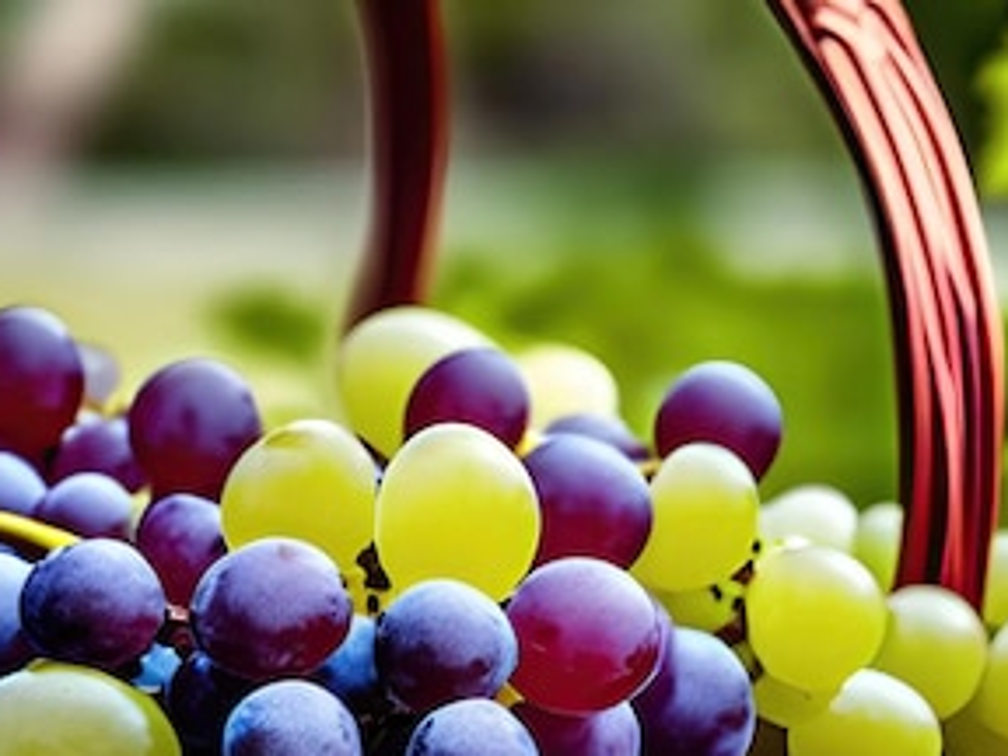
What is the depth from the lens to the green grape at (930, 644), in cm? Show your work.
Edges: (887, 600), (982, 675)
Actual size across the line of sight ≈ 2.0 cm
Size in pixels = √((982 − 887)² + (675 − 600)²) = 121 px
Focal length ≈ 4740 px
Distance = focal length × actual size / size in pixels = 4740 × 2.0 / 121 = 78.3 cm
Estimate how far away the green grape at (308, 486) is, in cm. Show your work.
Edges: (220, 500), (376, 500)
Actual size across the line of sight ≈ 2.5 cm
Size in pixels = 376 − 220 = 156 px
Distance = focal length × actual size / size in pixels = 4740 × 2.5 / 156 = 76.0 cm
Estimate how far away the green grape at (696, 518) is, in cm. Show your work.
Edges: (693, 443), (693, 591)
Actual size across the line of sight ≈ 2.4 cm
Size in pixels = 591 − 443 = 148 px
Distance = focal length × actual size / size in pixels = 4740 × 2.4 / 148 = 76.9 cm
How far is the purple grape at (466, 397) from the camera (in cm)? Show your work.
Edges: (404, 406), (532, 406)
Actual size across the line of sight ≈ 2.1 cm
Size in pixels = 532 − 404 = 128 px
Distance = focal length × actual size / size in pixels = 4740 × 2.1 / 128 = 77.8 cm
